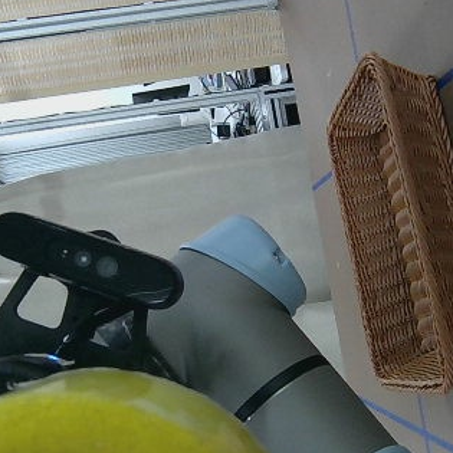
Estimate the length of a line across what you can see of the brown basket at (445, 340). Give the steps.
Physical size ~ 32.4 cm
Edges: (373, 55), (442, 392)
Size in pixels = sqrt((442 - 373)**2 + (392 - 55)**2) = 344 px
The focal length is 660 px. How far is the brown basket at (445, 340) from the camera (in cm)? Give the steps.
Distance = focal length * physical size / size in pixels = 660 * 32.4 / 344 = 62.2 cm
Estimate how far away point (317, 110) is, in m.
1.149
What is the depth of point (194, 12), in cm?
128.5
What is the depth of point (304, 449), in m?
0.353
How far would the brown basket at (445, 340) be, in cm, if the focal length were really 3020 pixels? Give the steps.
Distance = focal length * physical size / size in pixels = 3020 * 32.4 / 344 = 284.4 cm
